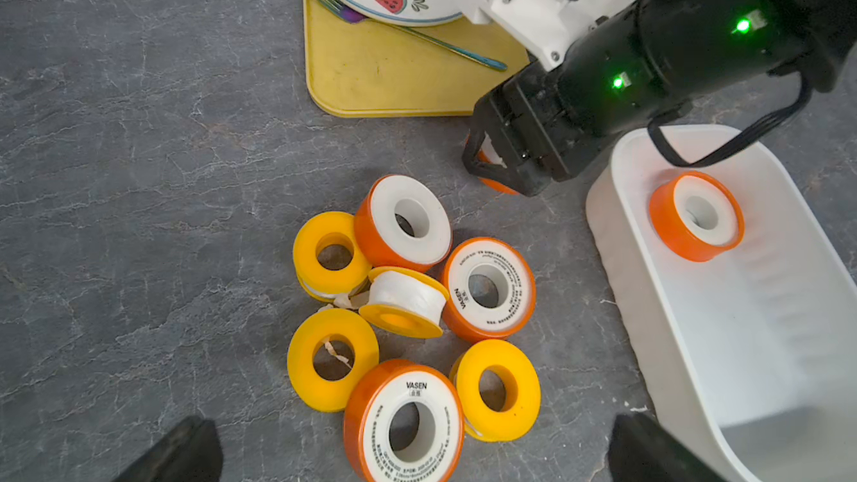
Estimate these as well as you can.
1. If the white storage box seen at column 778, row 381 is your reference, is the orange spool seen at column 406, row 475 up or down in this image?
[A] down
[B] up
A
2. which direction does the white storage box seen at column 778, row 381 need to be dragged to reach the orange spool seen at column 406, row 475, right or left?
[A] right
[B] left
B
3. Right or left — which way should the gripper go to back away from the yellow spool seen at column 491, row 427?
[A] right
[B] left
B
